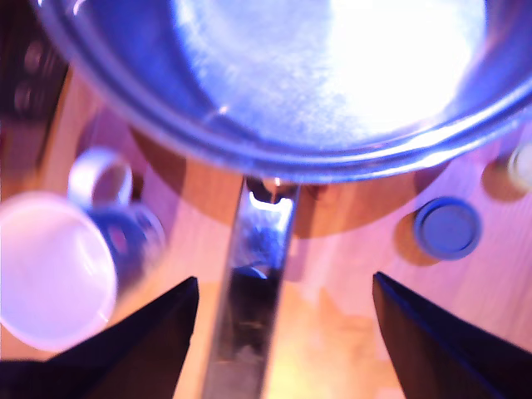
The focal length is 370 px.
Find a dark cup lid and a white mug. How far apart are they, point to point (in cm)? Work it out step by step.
Dark cup lid: pixel (448, 226), depth ≈ 22.1 cm
White mug: pixel (66, 258), depth ≈ 23.8 cm
Difference across the image ≈ 23.4 cm
Depth difference = 23.8 - 22.1 = 1.7 cm
Straight-line distance = √(difference across the image² + depth difference²) = √(23.4² + 1.7²) = 23.5 cm
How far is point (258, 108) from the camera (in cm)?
25.7
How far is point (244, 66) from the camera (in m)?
0.255
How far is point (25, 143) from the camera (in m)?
0.268
